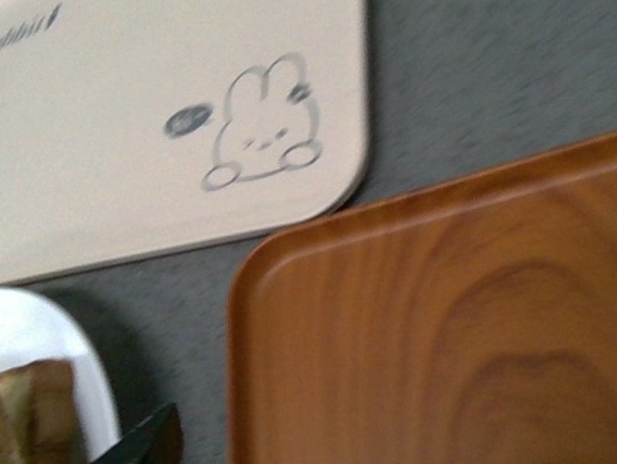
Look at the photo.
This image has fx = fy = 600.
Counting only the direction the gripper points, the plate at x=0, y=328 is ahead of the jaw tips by 17.4 cm.
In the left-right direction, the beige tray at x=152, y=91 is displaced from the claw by 12.7 cm to the left.
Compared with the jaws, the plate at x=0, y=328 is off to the left.
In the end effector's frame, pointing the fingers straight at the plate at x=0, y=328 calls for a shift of 18.8 cm to the left and 10.1 cm down.
